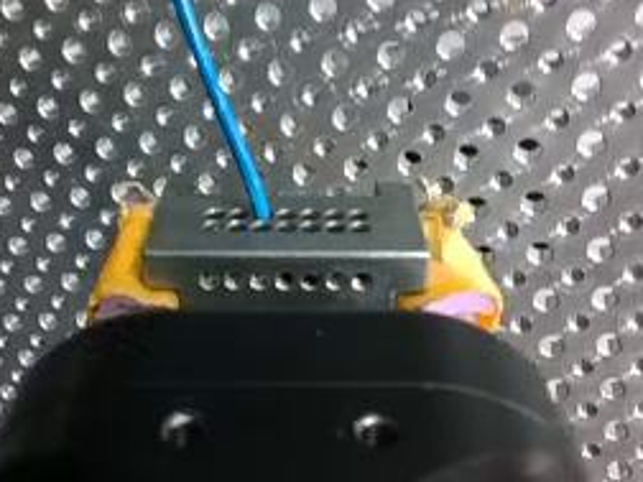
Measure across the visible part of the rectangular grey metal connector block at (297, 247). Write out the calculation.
True size ≈ 4.1 cm
Opposite edges: (146, 251), (424, 245)
Apparent size = √((424 - 146)² + (251 - 245)²) = 278 px
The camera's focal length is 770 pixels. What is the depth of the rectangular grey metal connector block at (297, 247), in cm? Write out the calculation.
Distance from the camera = focal length × true size / apparent size = 770 × 4.1 / 278 = 11.4 cm
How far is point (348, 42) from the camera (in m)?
0.263
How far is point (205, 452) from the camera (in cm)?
7.1
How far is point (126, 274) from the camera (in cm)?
11.5
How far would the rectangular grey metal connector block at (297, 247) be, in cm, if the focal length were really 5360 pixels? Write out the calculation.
Distance from the camera = focal length × true size / apparent size = 5360 × 4.1 / 278 = 79.1 cm
